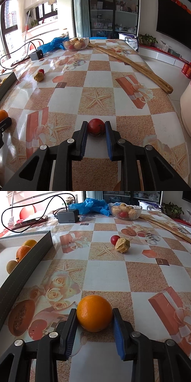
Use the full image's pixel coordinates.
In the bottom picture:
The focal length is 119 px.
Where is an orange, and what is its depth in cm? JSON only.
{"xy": [94, 313], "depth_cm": 9.7}
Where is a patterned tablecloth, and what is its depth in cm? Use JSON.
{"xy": [106, 278], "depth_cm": 16.5}
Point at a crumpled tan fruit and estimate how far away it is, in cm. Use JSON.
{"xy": [122, 245], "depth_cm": 19.1}
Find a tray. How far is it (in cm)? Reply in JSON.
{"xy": [6, 284], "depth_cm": 12.1}
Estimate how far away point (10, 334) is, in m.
0.105
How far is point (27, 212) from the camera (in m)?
1.267
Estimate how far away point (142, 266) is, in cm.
18.2
